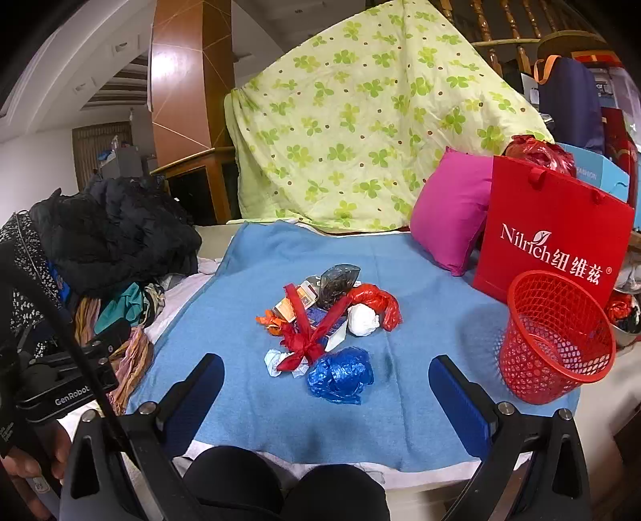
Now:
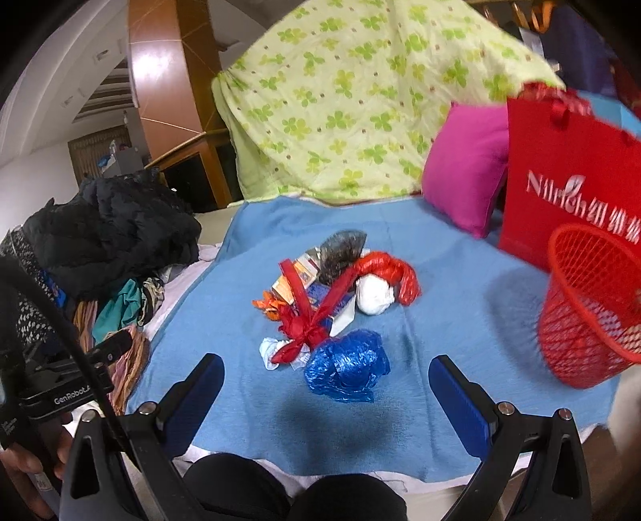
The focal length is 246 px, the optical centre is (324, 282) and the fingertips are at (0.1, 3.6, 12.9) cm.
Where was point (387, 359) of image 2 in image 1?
[372, 372]
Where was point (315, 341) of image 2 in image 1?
[314, 355]
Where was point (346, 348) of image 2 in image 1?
[341, 361]
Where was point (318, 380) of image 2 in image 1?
[318, 384]
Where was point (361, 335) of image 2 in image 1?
[353, 351]
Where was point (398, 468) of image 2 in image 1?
[378, 460]
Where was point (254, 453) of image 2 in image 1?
[257, 445]
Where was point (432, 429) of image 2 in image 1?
[406, 428]
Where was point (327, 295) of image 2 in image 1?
[324, 318]
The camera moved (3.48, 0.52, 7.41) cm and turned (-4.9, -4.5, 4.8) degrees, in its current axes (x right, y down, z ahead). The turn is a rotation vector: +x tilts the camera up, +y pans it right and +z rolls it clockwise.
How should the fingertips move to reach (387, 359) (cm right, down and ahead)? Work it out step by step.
Match in image 1: (372, 372)
Lens distortion: too large to triangulate
Estimated depth ~ 28.1 cm
Right of the camera ~ 7.6 cm
Down from the camera ~ 9.3 cm
From the fingertips = (right, down, depth) - fingertips = (7.6, 9.3, 28.1) - (0.1, 3.6, 12.9) = (7.5, 5.7, 15.2) cm
Between the fingers? no
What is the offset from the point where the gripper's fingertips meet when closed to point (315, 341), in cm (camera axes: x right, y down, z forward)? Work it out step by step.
Match in image 1: (314, 355)
Lens distortion: small
Without the rotation = (314, 355) rotated by (4.9, 4.5, -4.8) degrees = (338, 332)
Parallax in x = 338 - 315 = 23 px
Pixels from centre = 338 - 324 = 14 px
Depth = (focal length * move right - pixels from centre * move ahead) / parallax = (246 * 3.48 - 14 * 7.41) / 23 = (856.08 - 103.74) / 23 = 752.34 / 23 = 32.7 cm
Right of the camera ~ -1.2 cm
Down from the camera ~ 8.1 cm
From the fingertips = (right, down, depth) - fingertips = (-1.2, 8.1, 32.7) - (0.1, 3.6, 12.9) = (-1.3, 4.5, 19.8) cm
Between the fingers? no
